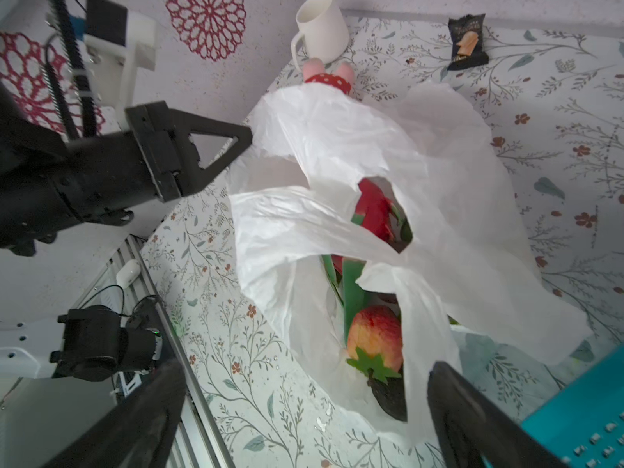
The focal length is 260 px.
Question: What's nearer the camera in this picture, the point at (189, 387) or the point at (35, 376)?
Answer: the point at (35, 376)

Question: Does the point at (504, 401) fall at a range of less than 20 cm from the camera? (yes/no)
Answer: no

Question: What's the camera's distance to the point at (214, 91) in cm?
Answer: 62.0 cm

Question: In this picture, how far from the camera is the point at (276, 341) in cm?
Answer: 38.7 cm

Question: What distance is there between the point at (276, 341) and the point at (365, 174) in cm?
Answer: 29.4 cm

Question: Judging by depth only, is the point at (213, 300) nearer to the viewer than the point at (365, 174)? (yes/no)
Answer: no

